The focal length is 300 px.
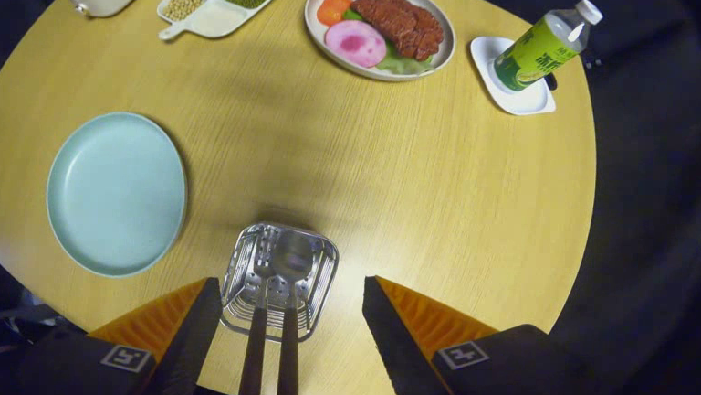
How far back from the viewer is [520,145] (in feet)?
1.189

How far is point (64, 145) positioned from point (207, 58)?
22.8 centimetres

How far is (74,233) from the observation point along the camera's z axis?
246 mm

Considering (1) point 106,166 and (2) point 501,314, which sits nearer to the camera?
(1) point 106,166

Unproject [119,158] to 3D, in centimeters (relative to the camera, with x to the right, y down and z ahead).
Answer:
(-26.9, -4.7, 27.2)

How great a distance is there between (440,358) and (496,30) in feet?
1.743

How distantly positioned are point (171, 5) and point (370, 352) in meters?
0.594

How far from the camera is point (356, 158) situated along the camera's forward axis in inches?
12.88

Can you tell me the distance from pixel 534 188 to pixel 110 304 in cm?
57.2

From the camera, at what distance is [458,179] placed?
1.117 ft

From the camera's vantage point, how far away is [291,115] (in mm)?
322

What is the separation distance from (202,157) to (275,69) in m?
0.153

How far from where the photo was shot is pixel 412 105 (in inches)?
13.58

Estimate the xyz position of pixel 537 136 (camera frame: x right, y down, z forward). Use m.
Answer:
(0.280, -0.091, 0.369)

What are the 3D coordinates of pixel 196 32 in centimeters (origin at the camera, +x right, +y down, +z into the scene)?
(-19.3, -24.8, 29.6)

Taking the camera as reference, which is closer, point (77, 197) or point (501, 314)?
point (77, 197)

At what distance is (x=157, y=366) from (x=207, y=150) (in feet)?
0.939

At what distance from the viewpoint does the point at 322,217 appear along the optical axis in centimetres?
31.3

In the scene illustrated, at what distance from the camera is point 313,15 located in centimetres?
32.4

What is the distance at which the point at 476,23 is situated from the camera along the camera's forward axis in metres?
0.380
